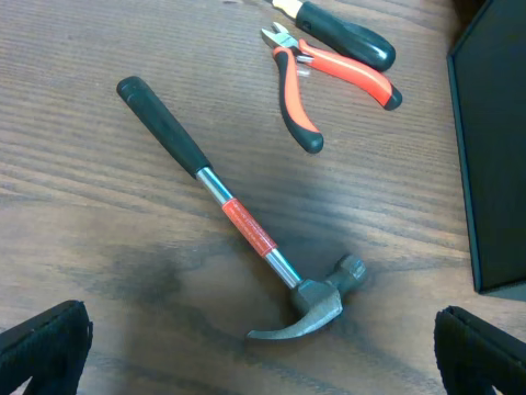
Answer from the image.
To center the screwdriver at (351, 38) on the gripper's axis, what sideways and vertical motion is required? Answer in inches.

2.3 in to the right / 2.5 in up

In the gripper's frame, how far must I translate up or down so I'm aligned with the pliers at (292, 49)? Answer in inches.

2.2 in up

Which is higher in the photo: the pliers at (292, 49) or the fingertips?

The pliers at (292, 49)

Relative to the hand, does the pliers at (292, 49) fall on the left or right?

Right

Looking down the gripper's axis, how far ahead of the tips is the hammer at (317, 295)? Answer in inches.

~2.3 in

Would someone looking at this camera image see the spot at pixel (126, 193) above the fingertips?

Yes

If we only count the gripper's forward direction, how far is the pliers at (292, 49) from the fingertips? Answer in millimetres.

~192 mm

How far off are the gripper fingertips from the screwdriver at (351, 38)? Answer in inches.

~8.5 in

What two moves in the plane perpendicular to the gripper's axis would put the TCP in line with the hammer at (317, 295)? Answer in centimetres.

2.5 cm to the right / 4.1 cm down

